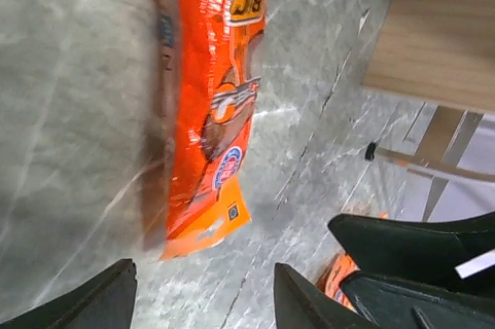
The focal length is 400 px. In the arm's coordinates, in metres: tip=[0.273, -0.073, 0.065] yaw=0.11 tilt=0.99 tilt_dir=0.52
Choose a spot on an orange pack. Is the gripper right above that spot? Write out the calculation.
Orange pack: at (211, 11)
Going straight down, the gripper lands at: (101, 222)
Offset right in the picture ≈ 0.033 m
Offset up in the picture ≈ 0.084 m
Picture right, in the arm's axes = (cos(yaw), sin(yaw)) = (cos(0.11), sin(0.11)) = (0.994, 0.110)
Picture up, in the arm's axes = (-sin(yaw), cos(yaw)) = (-0.110, 0.994)
Move = offset right × picture right + offset up × picture up = 0.033 × (0.994, 0.110) + 0.084 × (-0.110, 0.994) = (0.024, 0.087) m
New position = tip + move = (0.273, -0.073) + (0.024, 0.087) = (0.297, 0.014) m
Distance to move = √(0.024² + 0.087²) = 0.090 m
Lined up (within 0.02 m)? 0.090 ≥ 0.02, so no
